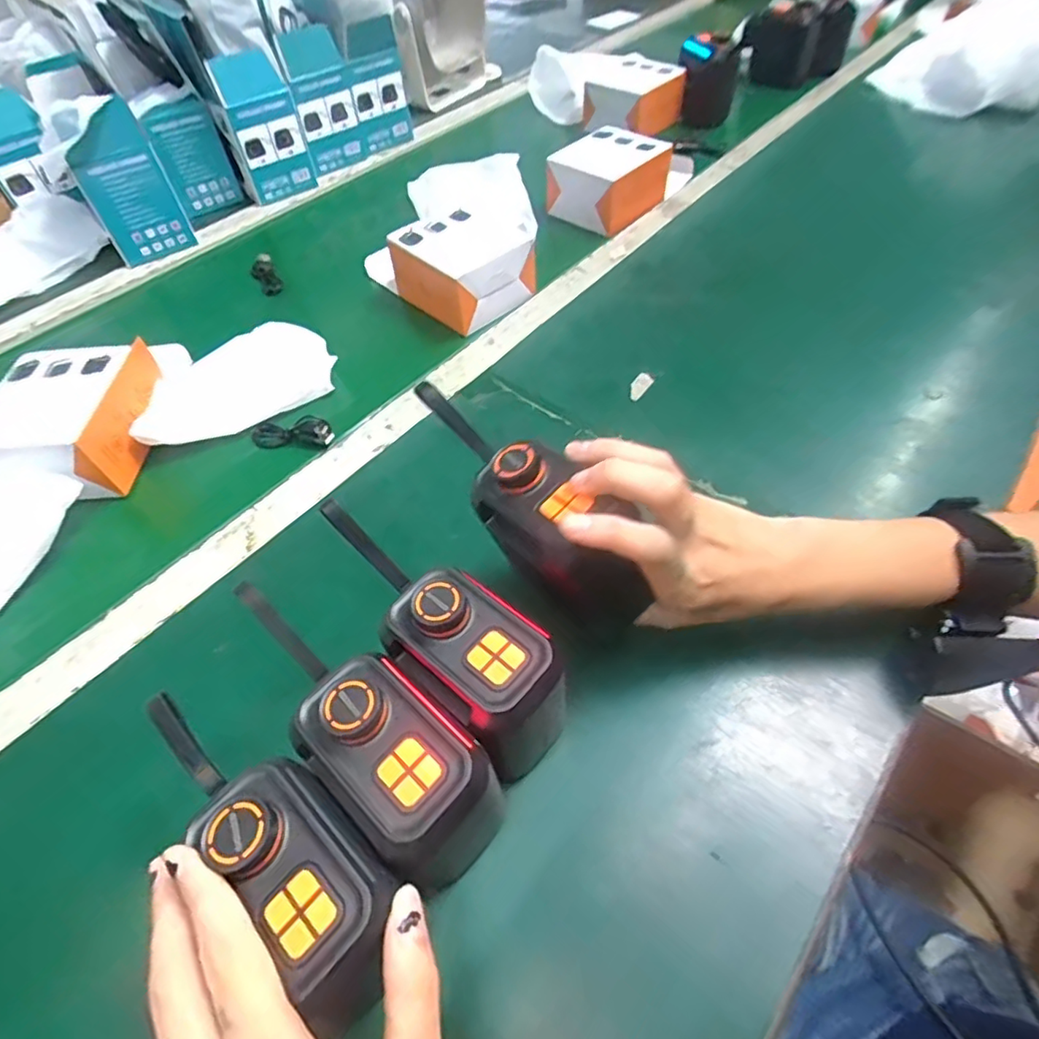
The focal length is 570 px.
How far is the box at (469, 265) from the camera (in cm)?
57.8
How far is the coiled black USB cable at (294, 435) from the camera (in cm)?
48.6
